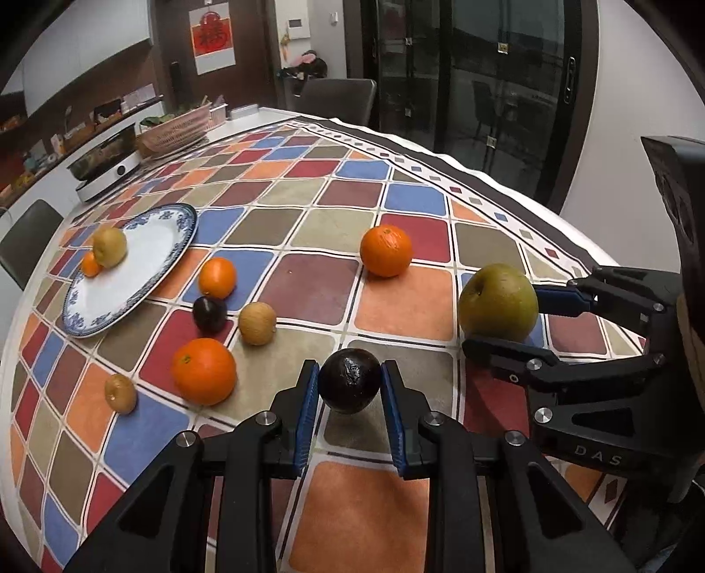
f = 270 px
Tell me the distance from the camera to the plate at pixel (157, 235). Tell me briefly. -> 26.8 cm.
Of the small orange at pixel (219, 275) and the small dark fruit at pixel (351, 374), which sits deeper in the scene? Tell me briefly. -> It's the small orange.
gripper aperture needed for the small dark fruit at pixel (351, 374)? Tell me briefly. -> About 2.5 cm across.
How far is the small dark fruit at pixel (351, 374) to the plate at pixel (157, 235)? Tell me briefly. -> 30.9 cm
